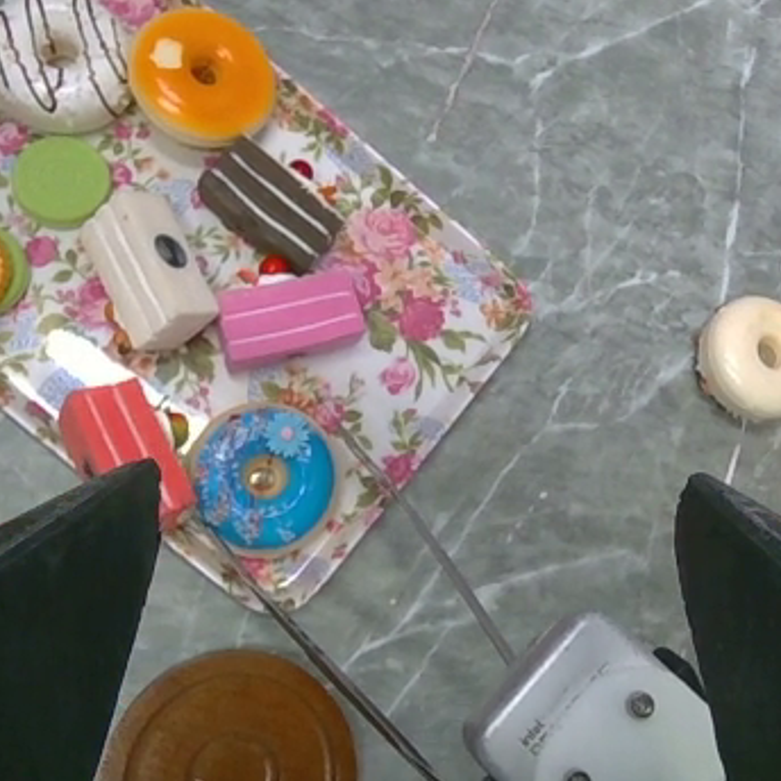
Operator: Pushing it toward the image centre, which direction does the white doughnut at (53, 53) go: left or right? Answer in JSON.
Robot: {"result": "right"}
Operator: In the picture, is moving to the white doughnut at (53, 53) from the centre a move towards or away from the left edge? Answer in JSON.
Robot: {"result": "towards"}
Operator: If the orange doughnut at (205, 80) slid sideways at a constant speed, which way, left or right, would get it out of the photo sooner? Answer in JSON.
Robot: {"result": "left"}
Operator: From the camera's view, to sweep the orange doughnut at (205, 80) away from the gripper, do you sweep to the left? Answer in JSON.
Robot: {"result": "yes"}
